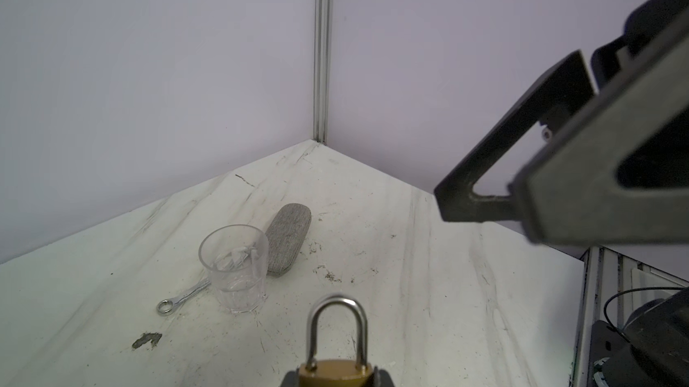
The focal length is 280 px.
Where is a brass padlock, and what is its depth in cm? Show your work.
Pixel: (335, 384)
Edges: (298, 373), (372, 373)
Span in pixels = 372 - 298 = 74 px
Real span ≈ 2.4 cm
Depth = focal length * real span / span in pixels = 280 * 2.4 / 74 = 9.1 cm
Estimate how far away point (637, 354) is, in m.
0.299
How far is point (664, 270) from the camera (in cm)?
51.0
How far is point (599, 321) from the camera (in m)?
0.414
